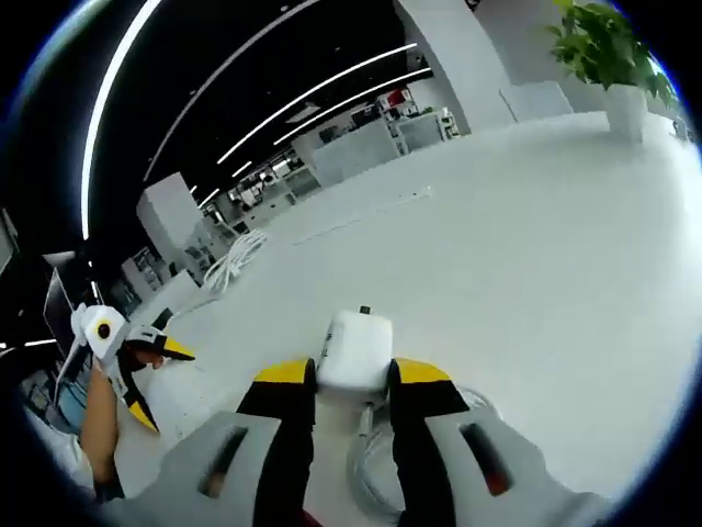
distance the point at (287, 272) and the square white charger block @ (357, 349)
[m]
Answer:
approx. 0.262 m
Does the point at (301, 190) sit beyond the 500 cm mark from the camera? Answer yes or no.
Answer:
no
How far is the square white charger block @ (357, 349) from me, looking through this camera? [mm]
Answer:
approx. 108 mm
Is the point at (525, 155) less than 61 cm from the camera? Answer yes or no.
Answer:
yes
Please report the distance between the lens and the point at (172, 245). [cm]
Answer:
approx. 342.1 cm
